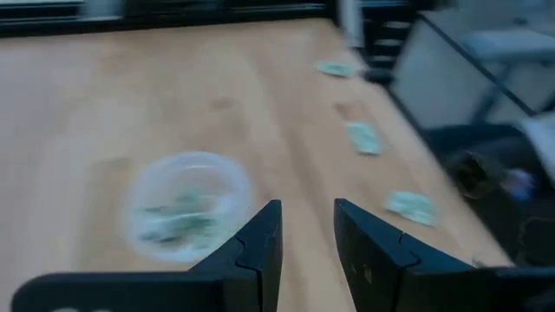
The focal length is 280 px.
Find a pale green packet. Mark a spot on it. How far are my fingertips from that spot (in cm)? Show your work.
Where the fingertips would meet: pixel (306, 208), depth ≈ 11.0 cm
Pale green packet: pixel (409, 204), depth ≈ 32.4 cm
Forward = object depth - fingertip depth = 32.4 - 11.0 = 21.4 cm
Right of the fingertips ≈ 14.0 cm
Down from the fingertips ≈ 3.3 cm
Total distance = √(forward² + right² + down²) = √(21.4² + 14.0² + 3.3²) = 25.8 cm
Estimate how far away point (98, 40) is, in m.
0.470
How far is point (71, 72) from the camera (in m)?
0.416
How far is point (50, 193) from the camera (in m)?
0.296
